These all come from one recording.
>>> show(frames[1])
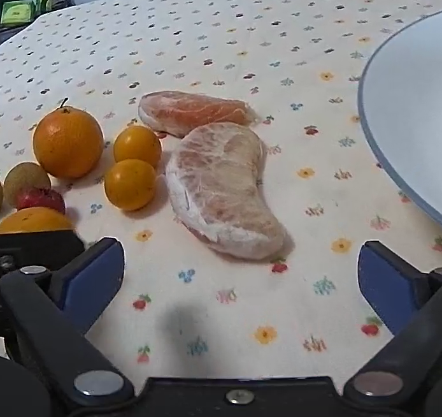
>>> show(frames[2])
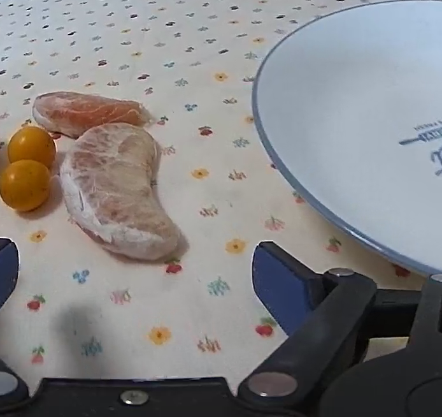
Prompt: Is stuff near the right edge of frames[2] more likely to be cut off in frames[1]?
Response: Yes

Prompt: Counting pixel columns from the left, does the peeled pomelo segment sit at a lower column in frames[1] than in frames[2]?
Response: No

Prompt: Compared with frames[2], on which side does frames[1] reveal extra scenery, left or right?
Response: Left

